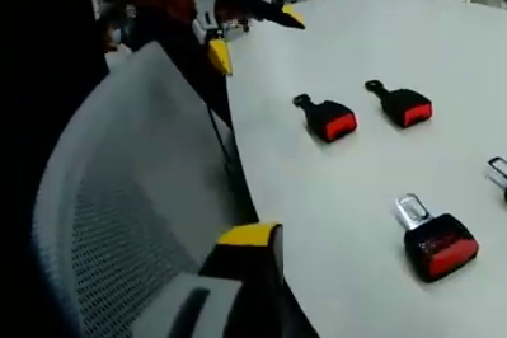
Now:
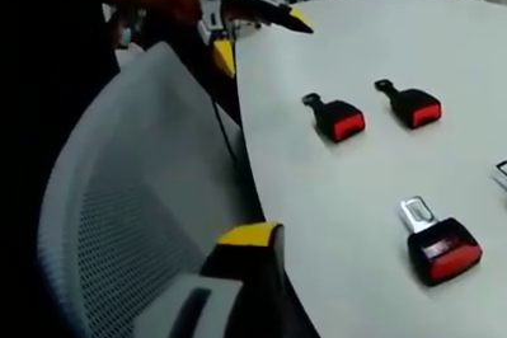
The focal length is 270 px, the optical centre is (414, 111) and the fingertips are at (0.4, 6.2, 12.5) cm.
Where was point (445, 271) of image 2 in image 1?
[442, 266]
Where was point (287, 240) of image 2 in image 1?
[285, 240]
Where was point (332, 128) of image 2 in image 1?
[323, 129]
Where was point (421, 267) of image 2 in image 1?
[418, 263]
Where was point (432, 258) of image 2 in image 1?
[429, 254]
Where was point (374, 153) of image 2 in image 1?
[366, 152]
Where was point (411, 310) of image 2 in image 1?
[408, 307]
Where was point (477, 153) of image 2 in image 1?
[468, 150]
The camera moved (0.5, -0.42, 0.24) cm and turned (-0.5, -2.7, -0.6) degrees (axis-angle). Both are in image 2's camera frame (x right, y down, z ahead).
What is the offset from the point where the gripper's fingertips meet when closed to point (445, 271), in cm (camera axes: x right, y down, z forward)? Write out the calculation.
Same point in image 1: (442, 266)
Lens distortion: too large to triangulate
Depth by eye: about 17.9 cm
Right of the camera: about 2.4 cm
Down from the camera: about 12.2 cm
From the fingertips = (right, down, depth) - fingertips = (2.4, 12.2, 17.9) - (0.4, 6.2, 12.5) = (2.0, 6.0, 5.4) cm
Would the fingertips close on that exact spot? no
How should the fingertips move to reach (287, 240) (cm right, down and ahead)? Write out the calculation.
Same point in image 1: (285, 240)
Lens distortion: too large to triangulate
Depth by eye: about 21.5 cm
Right of the camera: about -12.0 cm
Down from the camera: about 12.3 cm
From the fingertips = (right, down, depth) - fingertips = (-12.0, 12.3, 21.5) - (0.4, 6.2, 12.5) = (-12.4, 6.1, 9.0) cm
Would the fingertips close on that exact spot? no
